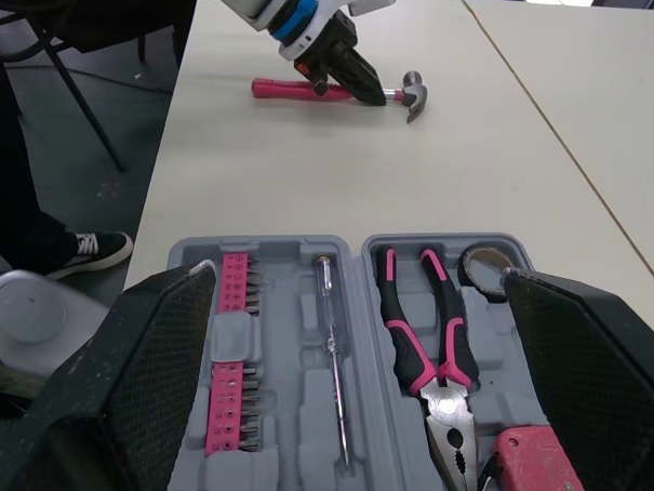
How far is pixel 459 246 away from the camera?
301 mm

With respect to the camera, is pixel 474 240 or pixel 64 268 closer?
pixel 474 240

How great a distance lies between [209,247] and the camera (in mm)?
280

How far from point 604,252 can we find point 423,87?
235 millimetres

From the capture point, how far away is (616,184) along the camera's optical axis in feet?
1.305

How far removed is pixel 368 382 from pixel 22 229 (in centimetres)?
99.7

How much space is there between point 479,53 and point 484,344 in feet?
1.436

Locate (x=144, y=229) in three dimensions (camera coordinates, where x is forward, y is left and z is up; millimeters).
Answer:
(309, 134, 11)

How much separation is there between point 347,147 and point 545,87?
0.949 ft

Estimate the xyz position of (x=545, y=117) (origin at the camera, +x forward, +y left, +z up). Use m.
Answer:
(0.464, -0.241, 0.141)

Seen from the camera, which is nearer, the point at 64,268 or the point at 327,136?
the point at 327,136

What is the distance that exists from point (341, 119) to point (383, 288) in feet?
0.702

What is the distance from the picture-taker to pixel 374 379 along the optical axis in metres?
0.230

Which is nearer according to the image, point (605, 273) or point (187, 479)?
point (187, 479)

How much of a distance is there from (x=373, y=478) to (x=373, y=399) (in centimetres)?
3.8

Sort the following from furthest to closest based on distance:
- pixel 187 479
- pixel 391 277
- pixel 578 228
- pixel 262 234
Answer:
1. pixel 578 228
2. pixel 262 234
3. pixel 391 277
4. pixel 187 479

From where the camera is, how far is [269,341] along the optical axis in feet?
0.835

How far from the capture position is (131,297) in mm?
72

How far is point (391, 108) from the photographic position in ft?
1.452

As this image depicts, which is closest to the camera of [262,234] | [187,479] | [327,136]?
[187,479]

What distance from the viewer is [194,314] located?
86 millimetres

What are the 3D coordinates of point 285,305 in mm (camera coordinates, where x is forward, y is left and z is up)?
(271, 27, -39)

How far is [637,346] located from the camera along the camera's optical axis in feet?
0.206
